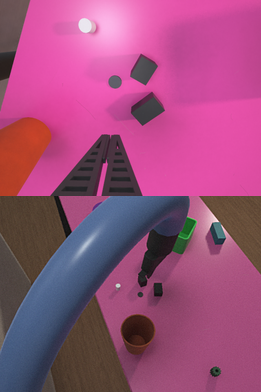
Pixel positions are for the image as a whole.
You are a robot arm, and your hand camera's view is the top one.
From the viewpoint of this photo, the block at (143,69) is 6.6 in away.
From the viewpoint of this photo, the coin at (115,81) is 8.1 in away.
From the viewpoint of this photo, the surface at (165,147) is 9.6 in away.
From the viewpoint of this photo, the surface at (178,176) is 10.5 in away.
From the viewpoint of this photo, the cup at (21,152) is 7.0 in away.
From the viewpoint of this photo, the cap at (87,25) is 6.5 in away.
